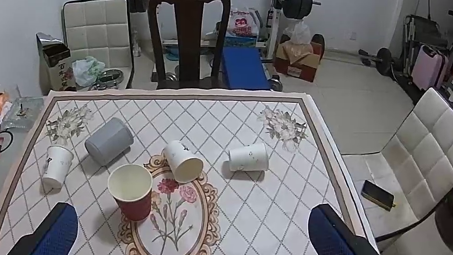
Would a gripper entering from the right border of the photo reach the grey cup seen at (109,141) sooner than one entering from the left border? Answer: no
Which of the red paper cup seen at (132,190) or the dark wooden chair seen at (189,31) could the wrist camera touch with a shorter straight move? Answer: the red paper cup
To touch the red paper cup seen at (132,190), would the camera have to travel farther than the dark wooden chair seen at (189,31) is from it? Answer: no
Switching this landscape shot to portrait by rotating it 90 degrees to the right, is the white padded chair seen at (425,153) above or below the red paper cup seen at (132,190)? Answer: below
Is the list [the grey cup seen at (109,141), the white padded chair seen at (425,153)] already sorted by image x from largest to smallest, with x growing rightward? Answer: no
